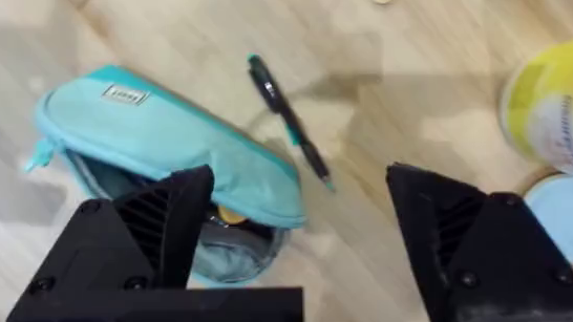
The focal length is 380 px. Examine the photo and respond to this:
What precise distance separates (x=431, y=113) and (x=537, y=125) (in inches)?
3.47

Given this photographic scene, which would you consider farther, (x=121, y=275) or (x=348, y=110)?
(x=348, y=110)

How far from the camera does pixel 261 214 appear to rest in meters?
0.278

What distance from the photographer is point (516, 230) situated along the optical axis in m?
0.125

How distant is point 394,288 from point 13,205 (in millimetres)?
391

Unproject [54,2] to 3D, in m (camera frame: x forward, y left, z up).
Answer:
(0.358, 0.216, 0.148)

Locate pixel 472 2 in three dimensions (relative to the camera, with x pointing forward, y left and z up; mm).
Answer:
(323, -161, 137)

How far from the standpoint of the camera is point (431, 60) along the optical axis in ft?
1.098

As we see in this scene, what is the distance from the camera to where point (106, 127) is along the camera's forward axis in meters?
0.287

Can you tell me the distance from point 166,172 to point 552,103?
26.8cm

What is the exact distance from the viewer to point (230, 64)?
0.352m

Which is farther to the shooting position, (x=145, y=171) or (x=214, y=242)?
(x=214, y=242)

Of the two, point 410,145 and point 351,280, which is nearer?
point 410,145

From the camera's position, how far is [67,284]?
11.1 centimetres

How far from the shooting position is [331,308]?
385mm

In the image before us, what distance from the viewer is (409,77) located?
33.9 centimetres

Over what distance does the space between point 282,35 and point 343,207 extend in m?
0.170
